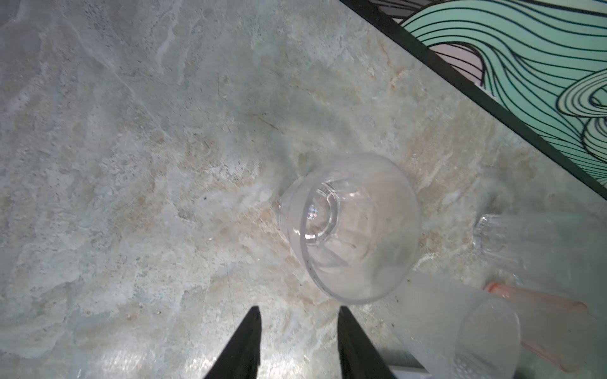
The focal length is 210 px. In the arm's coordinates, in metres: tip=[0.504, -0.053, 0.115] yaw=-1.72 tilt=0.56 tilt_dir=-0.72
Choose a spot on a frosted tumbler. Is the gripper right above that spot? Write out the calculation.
Frosted tumbler: at (348, 213)
Where the gripper would land: (259, 254)
Offset right in the picture ≈ 0.094 m
Offset up in the picture ≈ 0.031 m
Picture right, in the arm's axes = (cos(yaw), sin(yaw)) = (cos(-1.72), sin(-1.72)) = (-0.149, -0.989)
Picture up, in the arm's axes = (-sin(yaw), cos(yaw)) = (0.989, -0.149)
Move = offset right × picture right + offset up × picture up = 0.094 × (-0.149, -0.989) + 0.031 × (0.989, -0.149) = (0.017, -0.098) m
Target = tip + move = (0.504, -0.053) + (0.017, -0.098) = (0.521, -0.151) m
Distance to move = √(0.017² + (-0.098)²) = 0.099 m
Lined up (within 0.02 m)? 0.099 ≥ 0.02, so no
